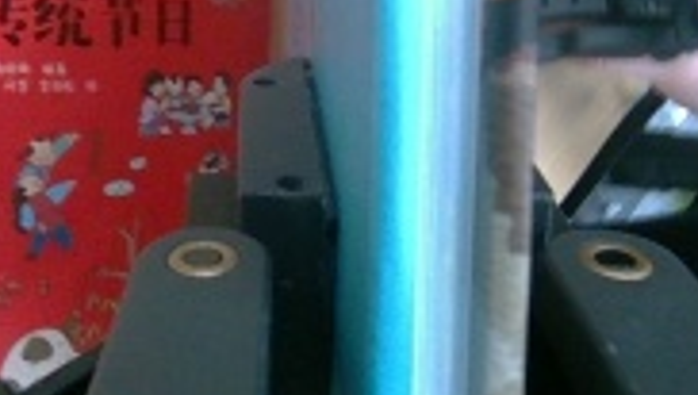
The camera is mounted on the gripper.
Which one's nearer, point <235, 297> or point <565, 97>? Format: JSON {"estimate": "point <235, 297>"}
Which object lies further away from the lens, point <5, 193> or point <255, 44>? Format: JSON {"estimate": "point <255, 44>"}
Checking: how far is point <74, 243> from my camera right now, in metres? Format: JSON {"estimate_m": 0.249}
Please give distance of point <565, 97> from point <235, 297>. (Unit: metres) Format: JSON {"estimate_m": 0.378}
